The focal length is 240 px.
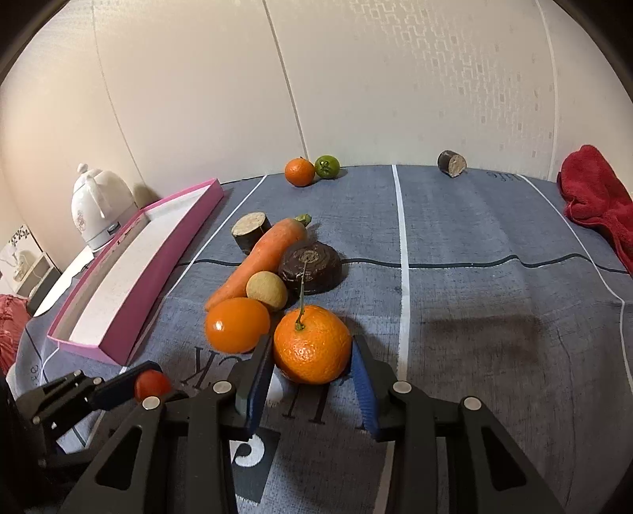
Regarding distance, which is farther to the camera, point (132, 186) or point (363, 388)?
point (132, 186)

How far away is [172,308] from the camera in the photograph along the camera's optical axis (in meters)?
0.182

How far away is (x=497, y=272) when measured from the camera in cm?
13.5

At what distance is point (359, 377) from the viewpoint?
9.6 centimetres

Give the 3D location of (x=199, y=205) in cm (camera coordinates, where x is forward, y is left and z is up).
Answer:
(28.1, 14.6, 9.2)

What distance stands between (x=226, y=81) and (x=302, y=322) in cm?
36.2

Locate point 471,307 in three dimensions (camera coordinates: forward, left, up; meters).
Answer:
(0.124, -0.096, -0.018)

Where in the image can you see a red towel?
[594, 206]

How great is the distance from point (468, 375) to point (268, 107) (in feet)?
1.220

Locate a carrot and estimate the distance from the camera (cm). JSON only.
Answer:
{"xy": [260, 257], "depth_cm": 17.1}

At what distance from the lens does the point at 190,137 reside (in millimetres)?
334

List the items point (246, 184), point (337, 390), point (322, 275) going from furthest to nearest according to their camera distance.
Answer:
1. point (246, 184)
2. point (322, 275)
3. point (337, 390)

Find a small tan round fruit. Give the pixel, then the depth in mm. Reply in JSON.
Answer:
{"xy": [267, 290], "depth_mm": 146}

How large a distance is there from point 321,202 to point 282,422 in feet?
0.710

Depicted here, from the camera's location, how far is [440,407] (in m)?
0.066

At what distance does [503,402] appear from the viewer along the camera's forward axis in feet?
0.263

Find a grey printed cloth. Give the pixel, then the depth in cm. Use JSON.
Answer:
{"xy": [474, 316], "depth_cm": 11.9}

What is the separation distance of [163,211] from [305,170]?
274mm

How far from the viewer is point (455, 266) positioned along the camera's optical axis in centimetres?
15.1

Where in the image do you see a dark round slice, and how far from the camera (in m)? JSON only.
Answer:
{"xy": [311, 267], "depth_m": 0.154}

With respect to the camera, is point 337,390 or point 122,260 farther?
point 122,260

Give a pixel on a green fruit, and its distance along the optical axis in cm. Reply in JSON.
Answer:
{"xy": [327, 167], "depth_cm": 28.3}

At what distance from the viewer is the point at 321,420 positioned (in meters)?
0.103
